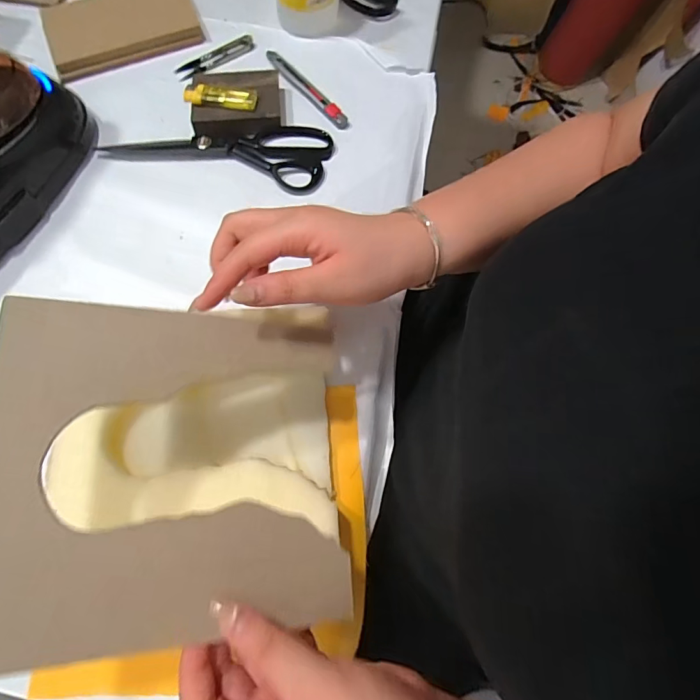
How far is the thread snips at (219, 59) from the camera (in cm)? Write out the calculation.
Edge pixels: (177, 76), (253, 40)
True size across the view ≈ 10.3 cm
Size in the image = √((253 - 177)² + (76 - 40)²) = 84 px
Focal length ≈ 430 px
Distance = focal length × true size / size in the image = 430 × 10.3 / 84 = 52.7 cm
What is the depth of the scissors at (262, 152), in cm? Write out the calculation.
Edge pixels: (97, 151), (335, 151)
True size across the view ≈ 26.1 cm
Size in the image = 335 - 97 = 238 px
Distance = focal length × true size / size in the image = 430 × 26.1 / 238 = 47.2 cm
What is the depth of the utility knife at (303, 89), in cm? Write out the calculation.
Edge pixels: (267, 51), (348, 127)
True size across the view ≈ 13.1 cm
Size in the image = √((348 - 267)² + (127 - 51)²) = 111 px
Distance = focal length × true size / size in the image = 430 × 13.1 / 111 = 50.7 cm
